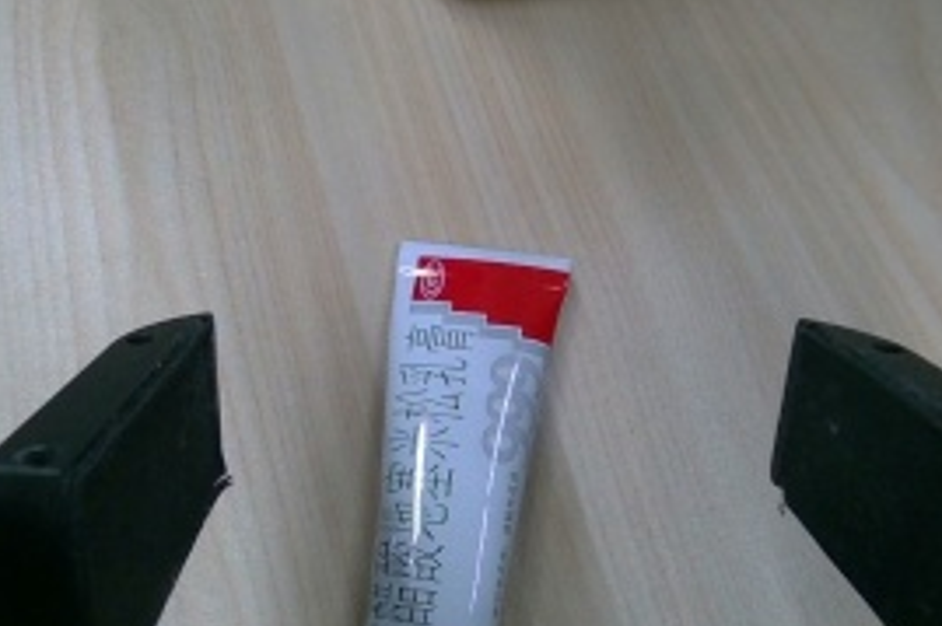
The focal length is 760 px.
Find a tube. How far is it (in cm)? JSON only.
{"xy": [463, 494], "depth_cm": 12.6}
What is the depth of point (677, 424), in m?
0.150
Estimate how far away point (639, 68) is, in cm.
17.4
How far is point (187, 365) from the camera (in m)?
0.085
